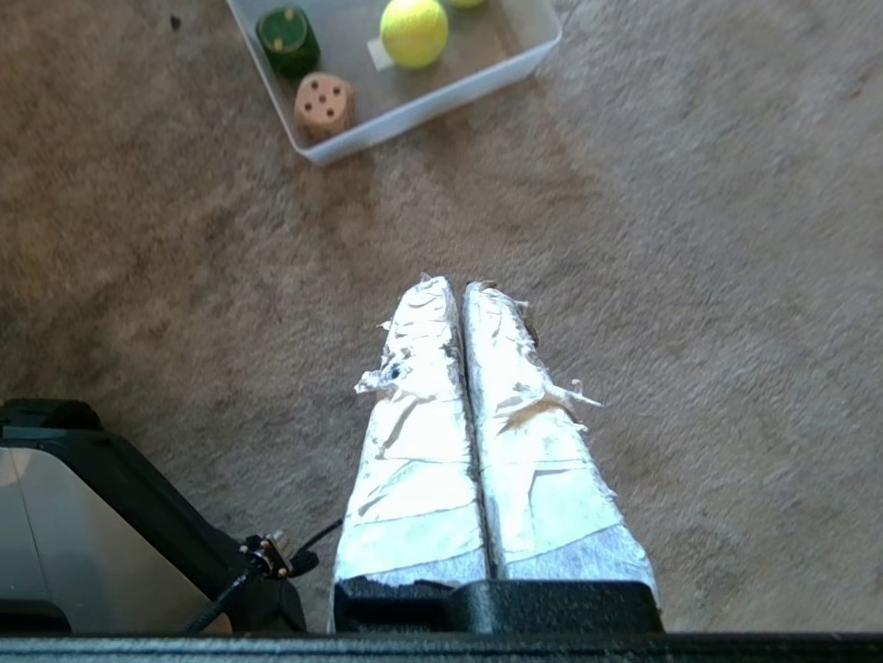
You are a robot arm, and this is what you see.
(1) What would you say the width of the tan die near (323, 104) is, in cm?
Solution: 5.6cm
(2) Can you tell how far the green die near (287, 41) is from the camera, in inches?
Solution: 21.8in
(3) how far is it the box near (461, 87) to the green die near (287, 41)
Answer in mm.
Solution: 169mm
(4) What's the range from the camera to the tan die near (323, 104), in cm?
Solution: 55.4cm
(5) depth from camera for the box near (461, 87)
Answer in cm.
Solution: 54.7cm
